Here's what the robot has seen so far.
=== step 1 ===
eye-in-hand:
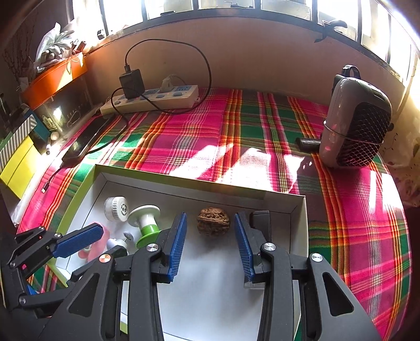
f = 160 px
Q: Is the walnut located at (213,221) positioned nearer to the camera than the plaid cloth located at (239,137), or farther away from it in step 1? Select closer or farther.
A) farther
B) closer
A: B) closer
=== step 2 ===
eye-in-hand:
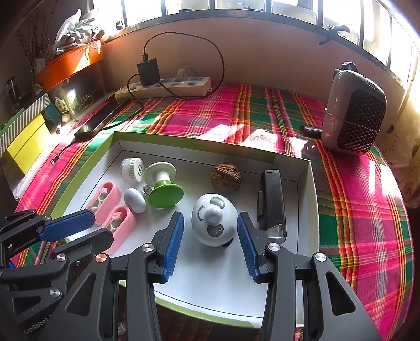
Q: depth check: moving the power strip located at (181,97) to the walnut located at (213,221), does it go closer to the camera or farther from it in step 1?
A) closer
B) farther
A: A) closer
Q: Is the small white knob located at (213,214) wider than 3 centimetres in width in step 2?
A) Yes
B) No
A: B) No
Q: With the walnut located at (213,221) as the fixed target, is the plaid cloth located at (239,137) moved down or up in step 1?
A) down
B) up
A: A) down
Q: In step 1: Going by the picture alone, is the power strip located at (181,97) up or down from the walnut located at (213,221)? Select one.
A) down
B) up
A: B) up
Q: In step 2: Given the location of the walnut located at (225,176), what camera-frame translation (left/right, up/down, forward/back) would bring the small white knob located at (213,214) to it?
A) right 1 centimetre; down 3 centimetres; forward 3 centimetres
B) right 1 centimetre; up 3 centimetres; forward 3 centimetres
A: B) right 1 centimetre; up 3 centimetres; forward 3 centimetres
